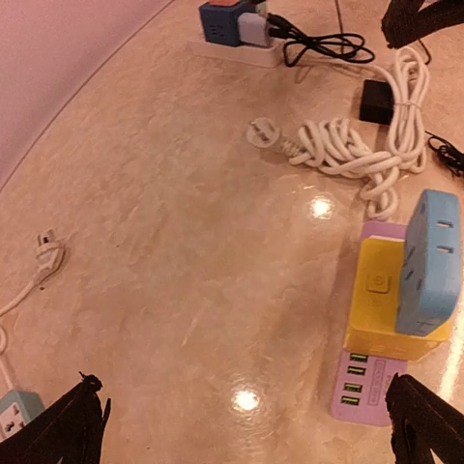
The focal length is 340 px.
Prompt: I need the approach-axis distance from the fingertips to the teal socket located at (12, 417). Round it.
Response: approx. 3 in

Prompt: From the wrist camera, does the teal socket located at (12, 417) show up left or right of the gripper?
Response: left

